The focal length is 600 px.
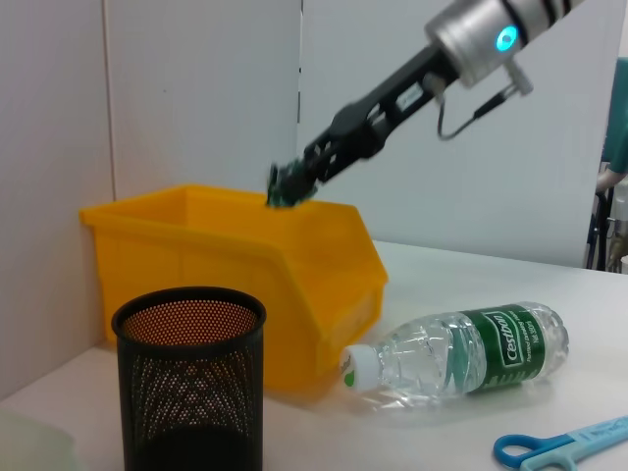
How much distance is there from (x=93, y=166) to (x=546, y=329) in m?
0.372

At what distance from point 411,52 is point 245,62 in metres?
0.227

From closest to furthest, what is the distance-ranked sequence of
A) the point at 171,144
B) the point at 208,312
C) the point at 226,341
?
the point at 226,341 → the point at 208,312 → the point at 171,144

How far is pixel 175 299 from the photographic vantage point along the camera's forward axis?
365mm

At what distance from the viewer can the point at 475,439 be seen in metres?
0.400

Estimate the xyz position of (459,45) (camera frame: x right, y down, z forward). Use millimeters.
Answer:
(104, -132, 413)

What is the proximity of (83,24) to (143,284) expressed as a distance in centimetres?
20.0

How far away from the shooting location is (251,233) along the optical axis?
0.559 meters

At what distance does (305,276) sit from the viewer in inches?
21.24

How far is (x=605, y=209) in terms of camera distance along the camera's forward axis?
6.370 feet

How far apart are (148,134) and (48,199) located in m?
0.126

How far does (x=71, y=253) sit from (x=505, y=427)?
0.346 m

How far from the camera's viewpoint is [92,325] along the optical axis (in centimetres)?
50.5

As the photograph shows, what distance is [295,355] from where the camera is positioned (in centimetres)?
42.0

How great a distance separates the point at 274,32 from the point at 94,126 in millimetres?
338

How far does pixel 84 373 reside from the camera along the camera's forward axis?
469 millimetres

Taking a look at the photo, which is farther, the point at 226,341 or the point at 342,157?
the point at 342,157

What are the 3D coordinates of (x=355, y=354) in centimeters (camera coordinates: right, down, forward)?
(3.3, 8.0, 41.1)

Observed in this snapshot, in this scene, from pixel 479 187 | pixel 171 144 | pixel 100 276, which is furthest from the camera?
pixel 479 187

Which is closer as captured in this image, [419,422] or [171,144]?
[419,422]

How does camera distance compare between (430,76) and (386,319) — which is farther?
(386,319)

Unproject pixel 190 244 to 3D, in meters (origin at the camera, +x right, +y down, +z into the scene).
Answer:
(-0.085, 0.005, 0.434)

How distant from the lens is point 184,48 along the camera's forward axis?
571 millimetres
